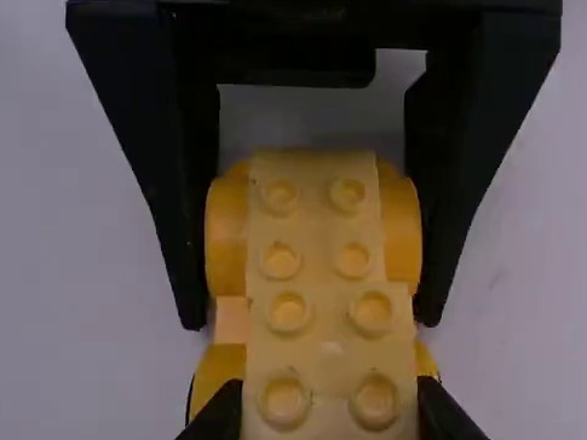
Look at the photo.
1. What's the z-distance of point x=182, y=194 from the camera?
11.1 cm
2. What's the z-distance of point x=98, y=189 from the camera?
16.4 cm
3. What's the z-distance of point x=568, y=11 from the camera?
18.7 cm
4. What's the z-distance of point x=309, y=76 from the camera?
14.1 cm
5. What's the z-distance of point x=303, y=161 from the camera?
11.6 cm
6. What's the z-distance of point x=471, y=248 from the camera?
14.7 cm
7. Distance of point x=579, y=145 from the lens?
16.0 cm
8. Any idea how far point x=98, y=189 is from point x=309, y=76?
8.0 cm
